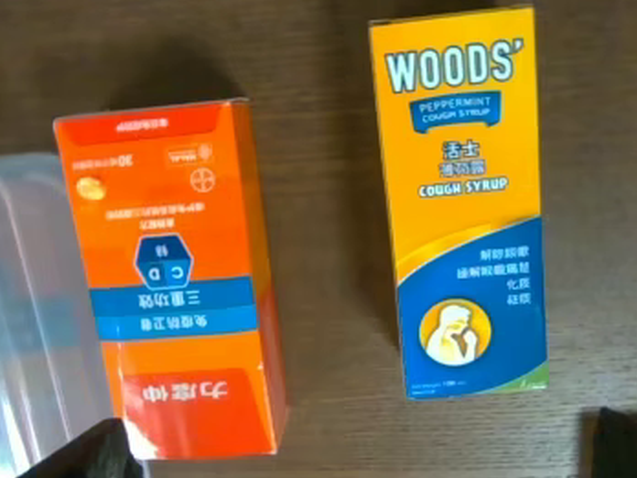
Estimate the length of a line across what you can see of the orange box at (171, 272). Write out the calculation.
Physical size: about 14.0 cm
Edge pixels: (150, 111), (197, 456)
Size in the image = sqrt((197 - 150)^2 + (456 - 111)^2) = 348 px
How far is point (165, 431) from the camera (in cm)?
24.3
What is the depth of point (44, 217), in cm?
26.6
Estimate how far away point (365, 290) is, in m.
0.267
